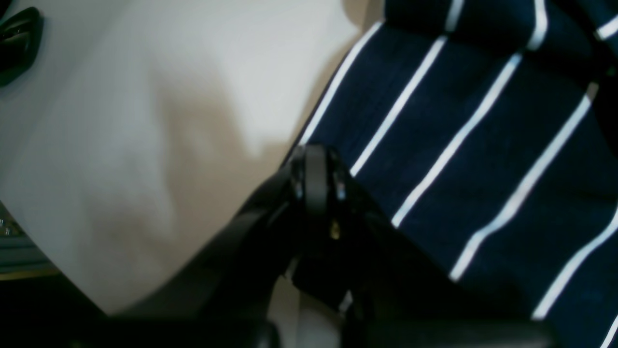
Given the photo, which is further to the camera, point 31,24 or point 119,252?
point 31,24

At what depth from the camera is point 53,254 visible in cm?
19.3

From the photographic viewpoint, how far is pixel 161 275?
0.146m

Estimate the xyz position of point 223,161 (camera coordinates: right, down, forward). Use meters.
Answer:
(-0.047, -0.008, 0.137)

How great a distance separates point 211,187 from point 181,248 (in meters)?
0.038

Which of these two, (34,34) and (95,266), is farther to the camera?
(34,34)

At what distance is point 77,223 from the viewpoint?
184 mm

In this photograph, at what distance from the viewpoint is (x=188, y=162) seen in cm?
14.6

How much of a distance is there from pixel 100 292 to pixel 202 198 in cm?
10.2

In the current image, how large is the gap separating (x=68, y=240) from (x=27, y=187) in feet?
0.279

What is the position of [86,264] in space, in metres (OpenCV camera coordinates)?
(-0.154, 0.059, 0.174)

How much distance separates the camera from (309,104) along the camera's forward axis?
121mm

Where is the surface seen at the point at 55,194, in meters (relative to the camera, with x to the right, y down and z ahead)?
(-0.200, 0.014, 0.200)

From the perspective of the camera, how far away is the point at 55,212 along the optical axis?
0.647 ft

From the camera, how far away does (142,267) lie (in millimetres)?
152

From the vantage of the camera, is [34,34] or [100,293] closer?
[100,293]

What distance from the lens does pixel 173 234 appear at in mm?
146

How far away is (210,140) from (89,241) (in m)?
0.120

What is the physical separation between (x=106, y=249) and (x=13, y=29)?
0.830 ft

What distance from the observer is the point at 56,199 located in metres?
0.198
